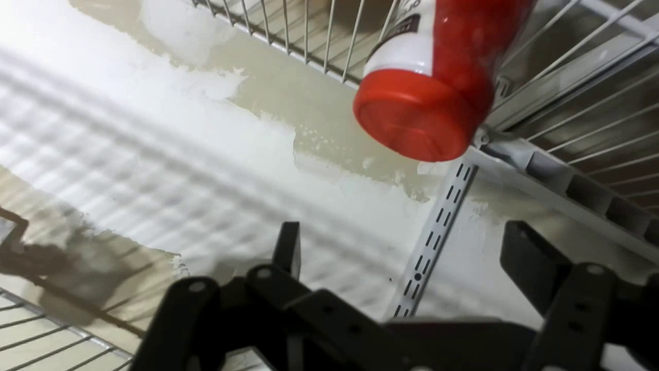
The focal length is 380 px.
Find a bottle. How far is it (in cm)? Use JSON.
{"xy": [468, 46], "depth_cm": 17.0}
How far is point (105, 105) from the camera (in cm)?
45.8
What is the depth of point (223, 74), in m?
0.476
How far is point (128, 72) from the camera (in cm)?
46.7
